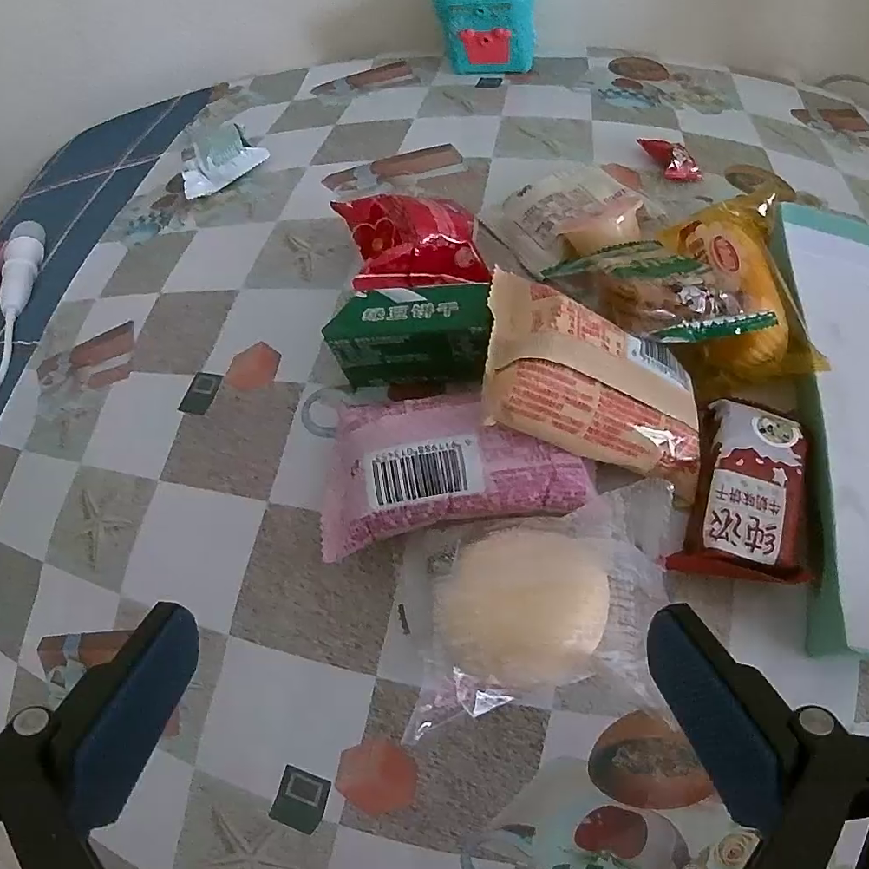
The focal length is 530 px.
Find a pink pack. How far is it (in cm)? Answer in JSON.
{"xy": [414, 464], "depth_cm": 18.3}
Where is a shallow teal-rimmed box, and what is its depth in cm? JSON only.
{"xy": [823, 604], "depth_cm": 14.9}
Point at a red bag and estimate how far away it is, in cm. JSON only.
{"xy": [414, 241], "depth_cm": 22.8}
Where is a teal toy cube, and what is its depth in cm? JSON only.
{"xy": [486, 2], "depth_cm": 29.4}
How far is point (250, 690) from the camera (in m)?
0.194
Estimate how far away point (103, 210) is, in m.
0.387
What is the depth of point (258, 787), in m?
0.175
